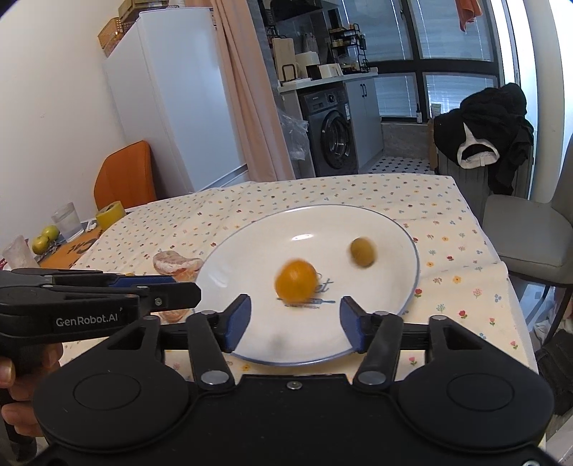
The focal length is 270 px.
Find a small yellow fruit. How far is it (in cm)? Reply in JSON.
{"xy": [362, 251], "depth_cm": 25.2}
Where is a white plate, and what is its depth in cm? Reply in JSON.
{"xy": [281, 335], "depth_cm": 21.3}
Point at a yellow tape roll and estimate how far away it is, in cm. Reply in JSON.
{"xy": [114, 212], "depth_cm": 54.6}
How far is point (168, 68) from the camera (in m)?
0.833
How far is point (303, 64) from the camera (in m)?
1.725
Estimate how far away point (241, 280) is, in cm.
27.8
